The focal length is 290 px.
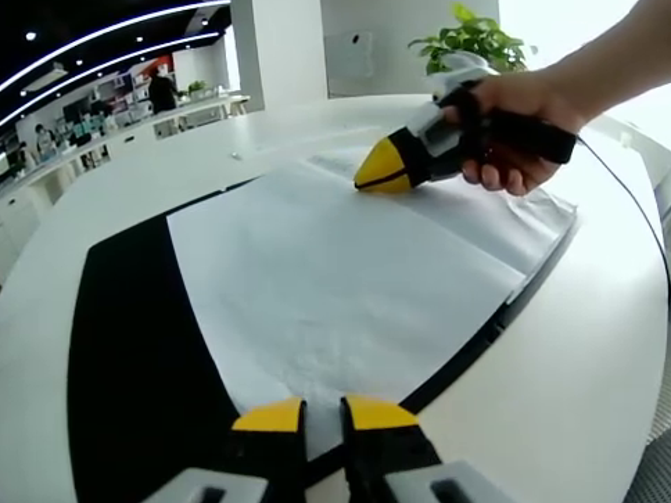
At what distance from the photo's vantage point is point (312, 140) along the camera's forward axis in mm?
497

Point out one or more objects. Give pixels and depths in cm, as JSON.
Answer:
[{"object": "blank white page", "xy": [319, 283], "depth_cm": 18.2}]

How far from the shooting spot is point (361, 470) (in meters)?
0.061

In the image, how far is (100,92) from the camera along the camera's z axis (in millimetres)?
2960

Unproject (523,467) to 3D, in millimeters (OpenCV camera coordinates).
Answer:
(85, 93, 82)

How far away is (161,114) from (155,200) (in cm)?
273.7

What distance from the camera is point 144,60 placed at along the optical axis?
4.255 m

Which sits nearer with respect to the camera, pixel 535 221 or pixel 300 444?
pixel 300 444

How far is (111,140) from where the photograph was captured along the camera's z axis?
1.597 meters

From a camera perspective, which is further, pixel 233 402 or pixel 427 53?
pixel 427 53

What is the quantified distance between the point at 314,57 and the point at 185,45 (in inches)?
175.19

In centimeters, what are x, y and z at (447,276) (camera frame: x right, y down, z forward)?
(7.1, 1.5, 17.5)

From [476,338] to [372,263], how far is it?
0.270 feet

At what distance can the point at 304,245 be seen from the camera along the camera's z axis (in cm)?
21.6

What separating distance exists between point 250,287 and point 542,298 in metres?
0.201

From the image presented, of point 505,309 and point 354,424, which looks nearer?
point 354,424

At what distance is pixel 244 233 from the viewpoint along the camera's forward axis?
24.0 centimetres

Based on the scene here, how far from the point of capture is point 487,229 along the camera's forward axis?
21.2 centimetres
